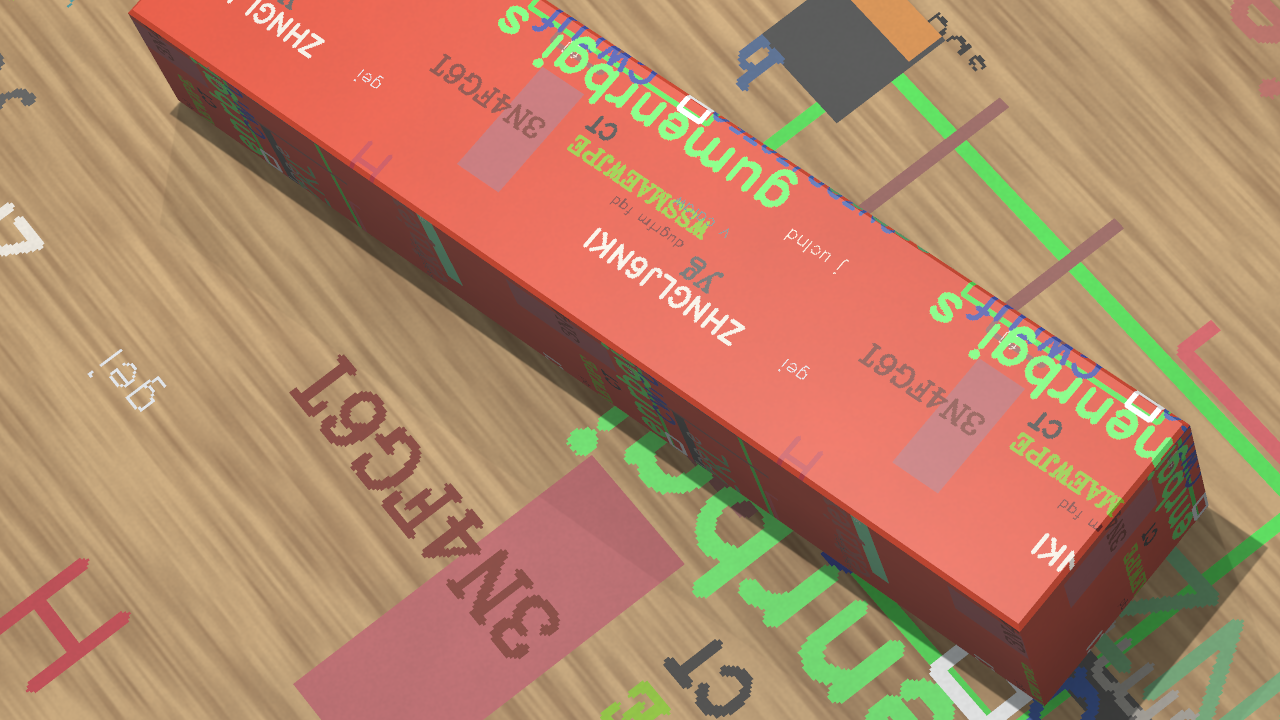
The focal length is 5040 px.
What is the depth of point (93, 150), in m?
0.922
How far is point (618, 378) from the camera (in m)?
0.860
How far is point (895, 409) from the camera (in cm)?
83.0
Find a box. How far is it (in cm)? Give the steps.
Position in the image: (717, 303)
Edges: (582, 381), (753, 137)
Size in the image = √((753 - 582)² + (381 - 137)²) = 298 px
Physical size ≈ 5.4 cm
Depth = focal length · physical size / size in the image = 5040 · 5.4 / 298 = 91.3 cm
